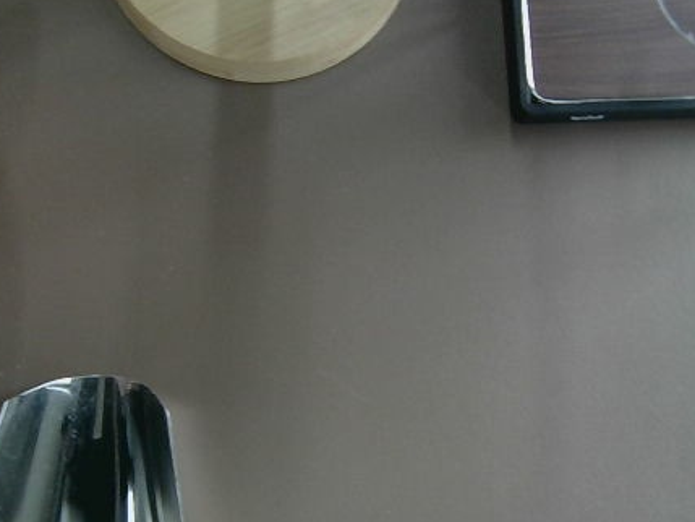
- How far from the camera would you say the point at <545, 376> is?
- Approximately 0.342m.
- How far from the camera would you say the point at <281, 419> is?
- Approximately 0.336m.
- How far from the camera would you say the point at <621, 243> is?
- Approximately 0.352m.
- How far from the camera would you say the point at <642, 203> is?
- Approximately 0.355m.
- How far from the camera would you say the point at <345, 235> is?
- Approximately 0.349m.
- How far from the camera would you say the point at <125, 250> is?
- Approximately 0.345m.
